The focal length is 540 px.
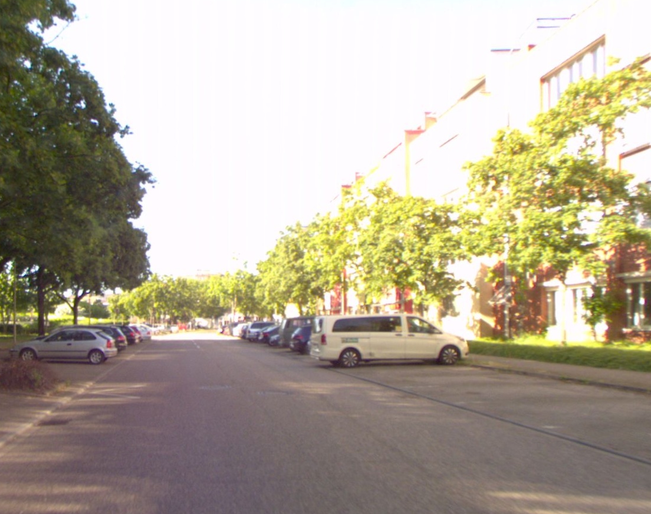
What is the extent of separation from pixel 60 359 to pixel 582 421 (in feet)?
53.4

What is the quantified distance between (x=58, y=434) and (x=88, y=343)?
12.4 metres

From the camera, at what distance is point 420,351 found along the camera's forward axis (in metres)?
19.7

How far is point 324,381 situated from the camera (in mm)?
15524

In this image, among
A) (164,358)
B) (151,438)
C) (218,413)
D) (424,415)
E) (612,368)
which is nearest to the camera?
(151,438)

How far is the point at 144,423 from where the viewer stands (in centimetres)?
839

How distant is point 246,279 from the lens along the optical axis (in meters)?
77.3

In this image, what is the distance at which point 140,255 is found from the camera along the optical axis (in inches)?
1411

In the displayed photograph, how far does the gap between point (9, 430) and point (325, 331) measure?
497 inches

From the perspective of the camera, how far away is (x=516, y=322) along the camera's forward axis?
31.6 meters

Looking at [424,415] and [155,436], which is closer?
[155,436]

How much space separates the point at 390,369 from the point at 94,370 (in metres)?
10.2

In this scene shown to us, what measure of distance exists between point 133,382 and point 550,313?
72.1 feet

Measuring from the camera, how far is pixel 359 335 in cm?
1926

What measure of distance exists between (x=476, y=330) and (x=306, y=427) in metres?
28.2

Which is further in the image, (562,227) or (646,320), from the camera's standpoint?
(646,320)

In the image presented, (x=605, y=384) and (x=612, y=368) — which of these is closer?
(x=605, y=384)

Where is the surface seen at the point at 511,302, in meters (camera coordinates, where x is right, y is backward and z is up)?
(9.30, -32.55, -2.67)

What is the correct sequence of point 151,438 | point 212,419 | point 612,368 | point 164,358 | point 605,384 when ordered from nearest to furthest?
point 151,438, point 212,419, point 605,384, point 612,368, point 164,358

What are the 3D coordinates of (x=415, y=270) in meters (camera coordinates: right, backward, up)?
(3.95, -29.02, -0.76)

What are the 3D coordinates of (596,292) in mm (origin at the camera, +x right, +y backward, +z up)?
(10249, -25366, -1627)

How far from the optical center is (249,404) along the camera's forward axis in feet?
34.6

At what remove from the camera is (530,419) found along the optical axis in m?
10.1
